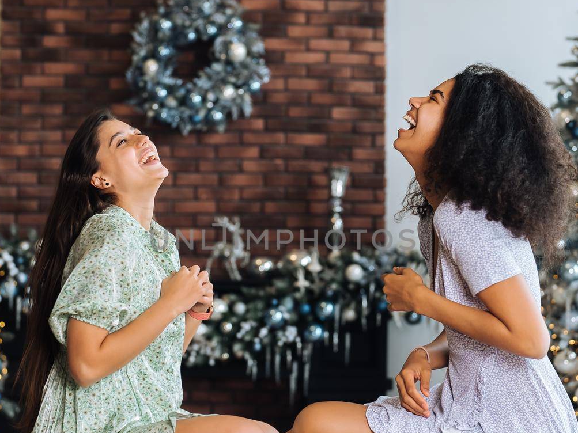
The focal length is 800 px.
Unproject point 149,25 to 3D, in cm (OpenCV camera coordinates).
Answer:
(-72, -99, 415)

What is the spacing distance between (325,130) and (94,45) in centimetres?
132

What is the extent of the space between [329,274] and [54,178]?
1.65 m

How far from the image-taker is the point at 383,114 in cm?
428

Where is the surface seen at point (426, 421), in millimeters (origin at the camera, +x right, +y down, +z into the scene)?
(282, 421, 1634)

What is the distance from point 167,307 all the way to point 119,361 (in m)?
0.14

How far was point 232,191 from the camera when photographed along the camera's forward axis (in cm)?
426

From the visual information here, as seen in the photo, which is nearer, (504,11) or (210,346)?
(210,346)

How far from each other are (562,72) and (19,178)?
297cm

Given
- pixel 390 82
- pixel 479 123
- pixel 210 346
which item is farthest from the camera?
pixel 390 82

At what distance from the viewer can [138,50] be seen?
13.5 feet

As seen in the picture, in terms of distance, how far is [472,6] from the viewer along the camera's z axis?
446cm

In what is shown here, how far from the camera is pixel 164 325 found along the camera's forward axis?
159 centimetres

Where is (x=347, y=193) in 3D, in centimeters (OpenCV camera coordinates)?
(31, -12, 423)

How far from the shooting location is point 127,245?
1.68 meters

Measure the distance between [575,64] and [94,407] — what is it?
266 cm

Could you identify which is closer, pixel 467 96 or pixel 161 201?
pixel 467 96

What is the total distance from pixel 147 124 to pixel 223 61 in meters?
0.53

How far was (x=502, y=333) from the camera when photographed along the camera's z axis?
154cm

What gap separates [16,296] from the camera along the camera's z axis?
12.1 ft

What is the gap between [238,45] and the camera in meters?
4.06

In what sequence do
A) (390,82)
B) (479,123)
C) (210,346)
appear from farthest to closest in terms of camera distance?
(390,82)
(210,346)
(479,123)
